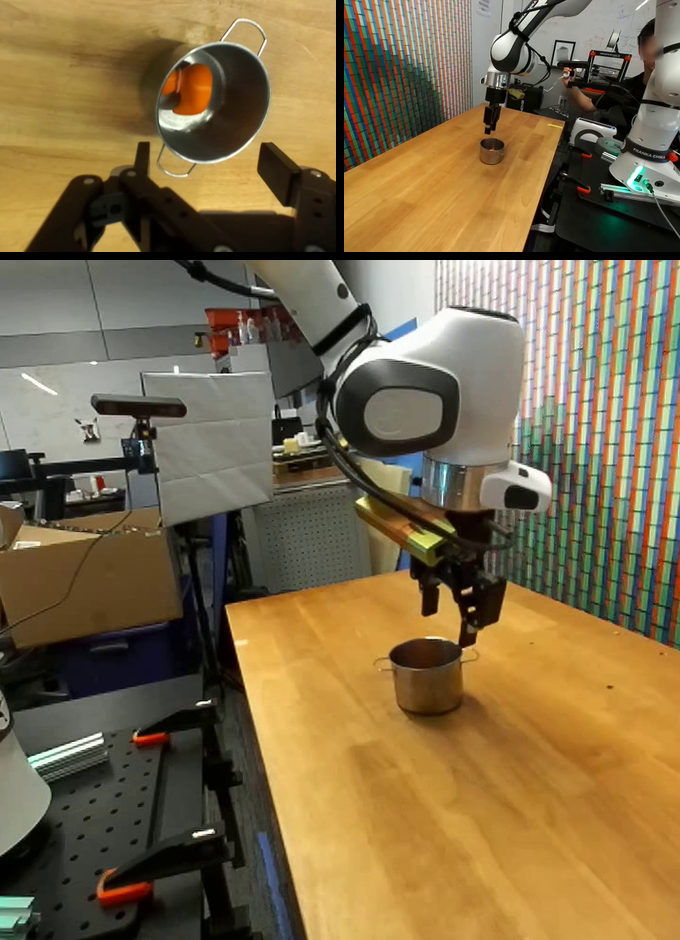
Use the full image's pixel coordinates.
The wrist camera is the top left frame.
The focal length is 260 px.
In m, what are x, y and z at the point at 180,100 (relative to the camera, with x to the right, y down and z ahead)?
(0.011, -0.022, 0.223)

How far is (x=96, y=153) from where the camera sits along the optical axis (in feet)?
0.834

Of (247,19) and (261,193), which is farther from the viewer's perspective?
(261,193)

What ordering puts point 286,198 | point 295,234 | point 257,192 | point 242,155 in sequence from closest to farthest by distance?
1. point 295,234
2. point 286,198
3. point 242,155
4. point 257,192

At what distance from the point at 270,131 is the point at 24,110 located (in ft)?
0.863

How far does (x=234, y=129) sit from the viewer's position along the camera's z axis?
0.771 ft

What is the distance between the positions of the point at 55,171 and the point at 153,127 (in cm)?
10.6

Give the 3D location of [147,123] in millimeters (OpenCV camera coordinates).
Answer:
(-21, -2, 258)

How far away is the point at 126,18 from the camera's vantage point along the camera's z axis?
21.8 centimetres

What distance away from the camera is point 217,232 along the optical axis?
0.076 metres

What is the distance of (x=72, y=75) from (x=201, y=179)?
0.605 feet

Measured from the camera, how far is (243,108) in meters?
0.234

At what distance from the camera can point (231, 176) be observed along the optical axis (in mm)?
318

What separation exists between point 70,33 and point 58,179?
5.51 inches

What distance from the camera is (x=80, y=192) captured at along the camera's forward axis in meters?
0.102

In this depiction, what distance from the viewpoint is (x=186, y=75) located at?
212 mm

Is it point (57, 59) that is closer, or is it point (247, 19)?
point (57, 59)
